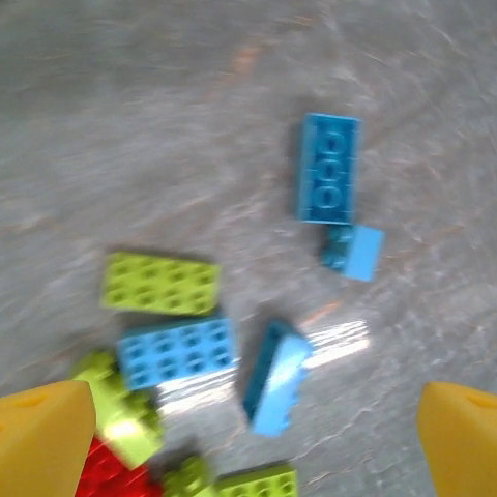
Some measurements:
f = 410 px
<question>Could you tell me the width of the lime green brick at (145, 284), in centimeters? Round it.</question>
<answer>3 cm wide.</answer>
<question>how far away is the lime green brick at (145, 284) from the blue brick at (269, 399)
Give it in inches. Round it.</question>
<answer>About 4 in apart.</answer>
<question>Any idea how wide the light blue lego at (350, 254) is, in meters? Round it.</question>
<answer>Around 0.03 m, I'd say.</answer>
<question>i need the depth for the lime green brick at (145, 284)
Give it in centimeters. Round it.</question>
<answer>The camera is 24 cm from the lime green brick at (145, 284).</answer>
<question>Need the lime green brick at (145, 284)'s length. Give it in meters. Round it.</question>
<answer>About 0.07 m, I think.</answer>
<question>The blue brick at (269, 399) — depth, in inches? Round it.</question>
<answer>Approximately 10 in.</answer>
